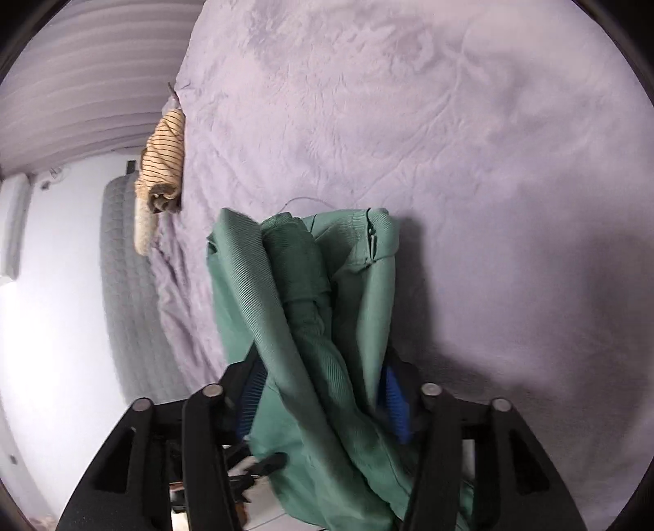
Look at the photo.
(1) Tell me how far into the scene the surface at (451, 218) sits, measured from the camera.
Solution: Approximately 96 mm
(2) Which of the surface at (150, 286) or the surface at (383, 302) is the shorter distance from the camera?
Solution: The surface at (383, 302)
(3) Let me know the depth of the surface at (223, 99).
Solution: Approximately 298 mm
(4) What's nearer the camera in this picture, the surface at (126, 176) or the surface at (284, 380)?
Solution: The surface at (284, 380)
